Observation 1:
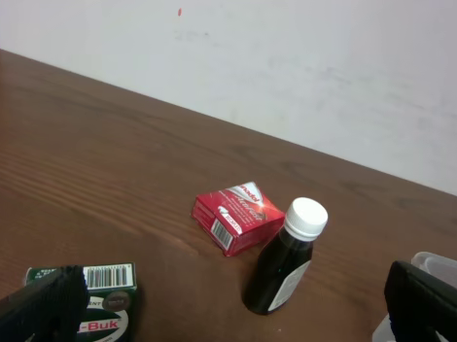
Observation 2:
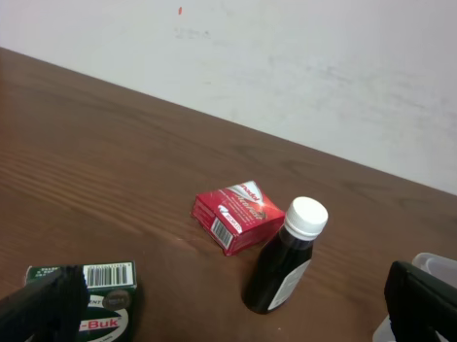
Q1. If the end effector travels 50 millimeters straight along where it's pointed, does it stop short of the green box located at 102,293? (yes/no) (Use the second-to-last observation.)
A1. Yes.

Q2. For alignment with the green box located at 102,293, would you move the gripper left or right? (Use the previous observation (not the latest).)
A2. Left.

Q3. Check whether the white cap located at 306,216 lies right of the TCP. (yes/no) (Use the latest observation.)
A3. Yes.

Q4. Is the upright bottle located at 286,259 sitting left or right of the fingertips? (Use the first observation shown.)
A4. Right.

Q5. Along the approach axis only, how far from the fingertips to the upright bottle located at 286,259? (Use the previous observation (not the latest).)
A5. Roughly 126 millimeters.

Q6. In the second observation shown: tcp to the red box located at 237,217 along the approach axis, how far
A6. Roughly 202 millimeters.

